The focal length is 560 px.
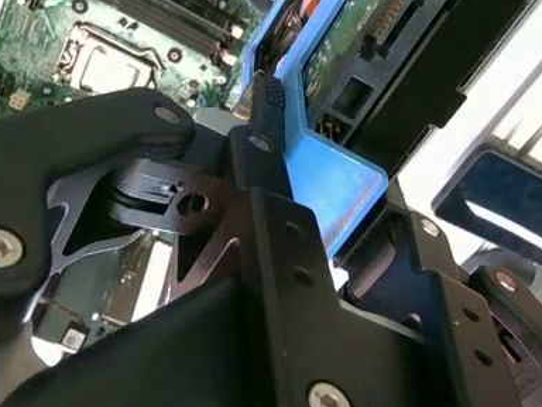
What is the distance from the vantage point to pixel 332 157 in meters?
0.13

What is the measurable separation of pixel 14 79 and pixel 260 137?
0.37 metres

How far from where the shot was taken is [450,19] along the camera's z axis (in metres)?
0.12

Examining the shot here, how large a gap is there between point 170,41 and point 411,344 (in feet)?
1.18

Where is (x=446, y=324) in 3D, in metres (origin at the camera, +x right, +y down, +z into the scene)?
(0.028, 0.019, 0.090)

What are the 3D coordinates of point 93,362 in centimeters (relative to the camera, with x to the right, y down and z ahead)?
(-2.0, 1.8, 6.4)

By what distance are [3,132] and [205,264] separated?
40 mm

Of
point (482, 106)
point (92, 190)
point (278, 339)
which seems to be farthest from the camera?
point (482, 106)

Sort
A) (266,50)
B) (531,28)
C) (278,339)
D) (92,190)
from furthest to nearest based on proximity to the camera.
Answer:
(531,28) → (266,50) → (92,190) → (278,339)

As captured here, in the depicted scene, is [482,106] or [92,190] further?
[482,106]

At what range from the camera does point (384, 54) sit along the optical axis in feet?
0.40

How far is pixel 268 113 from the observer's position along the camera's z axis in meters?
0.14

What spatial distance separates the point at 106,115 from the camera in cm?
9.9

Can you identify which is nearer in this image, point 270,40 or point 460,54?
point 460,54

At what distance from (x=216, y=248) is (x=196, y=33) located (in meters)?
0.33

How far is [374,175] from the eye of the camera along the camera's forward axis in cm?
12.9

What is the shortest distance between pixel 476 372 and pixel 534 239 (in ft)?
1.58

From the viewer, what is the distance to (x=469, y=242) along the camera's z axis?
1.724ft

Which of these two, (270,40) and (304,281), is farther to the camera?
(270,40)

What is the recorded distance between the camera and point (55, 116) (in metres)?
0.09

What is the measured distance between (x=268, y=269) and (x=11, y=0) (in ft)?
1.30

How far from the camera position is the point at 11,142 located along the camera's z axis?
0.271ft

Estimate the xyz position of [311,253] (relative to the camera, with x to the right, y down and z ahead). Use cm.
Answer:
(0.6, 0.8, 8.8)
